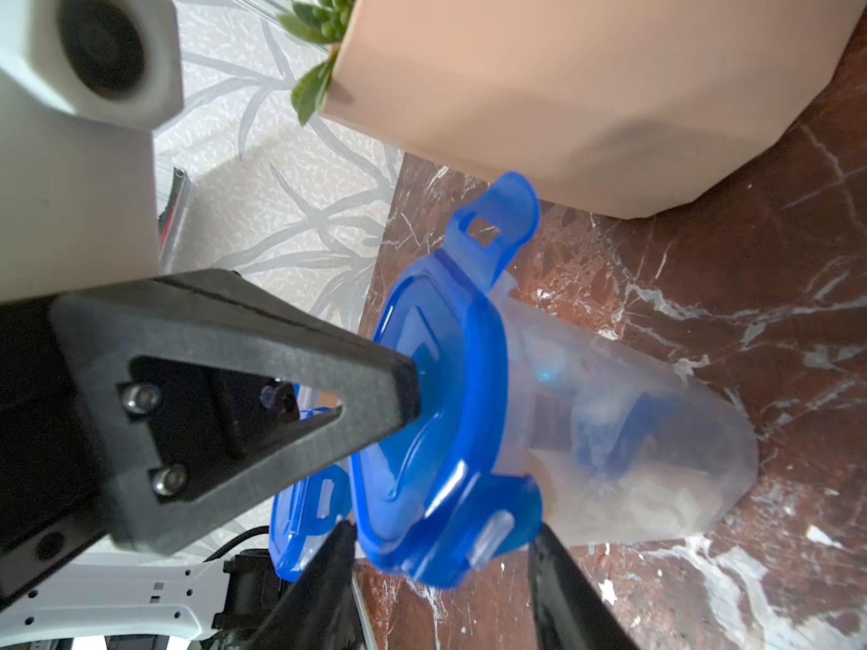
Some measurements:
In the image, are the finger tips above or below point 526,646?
above
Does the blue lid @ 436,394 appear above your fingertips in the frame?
yes
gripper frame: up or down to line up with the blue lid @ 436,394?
up
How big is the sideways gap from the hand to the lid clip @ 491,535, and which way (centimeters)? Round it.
1 right
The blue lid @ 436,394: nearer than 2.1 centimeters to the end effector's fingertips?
no
